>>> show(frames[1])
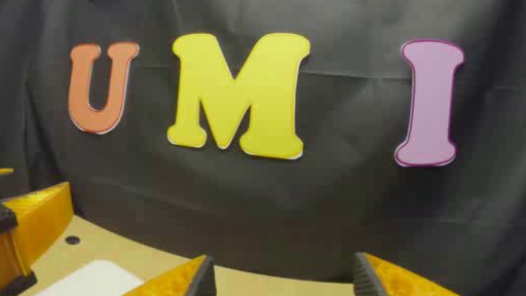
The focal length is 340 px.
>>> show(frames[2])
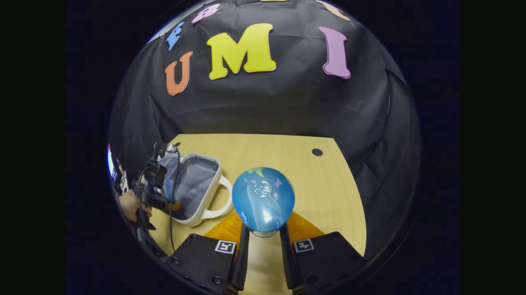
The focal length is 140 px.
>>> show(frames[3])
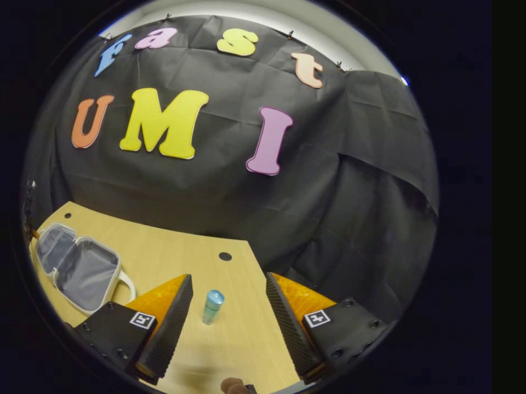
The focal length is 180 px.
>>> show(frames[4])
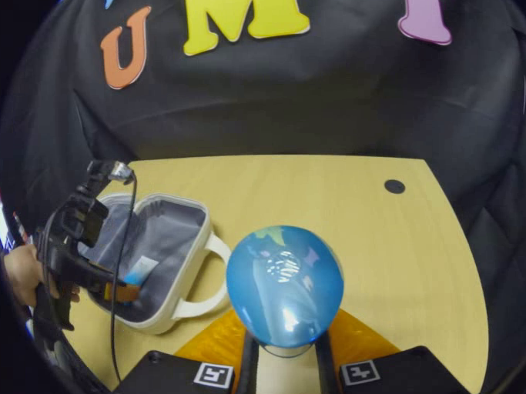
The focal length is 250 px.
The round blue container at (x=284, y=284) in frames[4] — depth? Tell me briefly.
Depth: 0.079 m.
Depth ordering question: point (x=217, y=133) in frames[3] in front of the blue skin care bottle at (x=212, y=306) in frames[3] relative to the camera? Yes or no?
no
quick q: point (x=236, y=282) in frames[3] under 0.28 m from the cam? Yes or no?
no
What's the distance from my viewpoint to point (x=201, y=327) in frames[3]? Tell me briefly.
0.333 m, roughly.
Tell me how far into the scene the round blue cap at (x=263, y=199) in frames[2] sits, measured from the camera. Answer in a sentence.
It's roughly 0.079 m from the lens.
